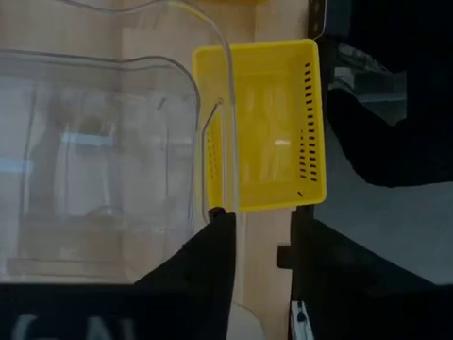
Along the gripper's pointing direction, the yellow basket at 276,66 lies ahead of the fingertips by 25.7 centimeters.
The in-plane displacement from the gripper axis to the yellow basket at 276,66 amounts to 2.9 centimeters right and 5.1 centimeters up.
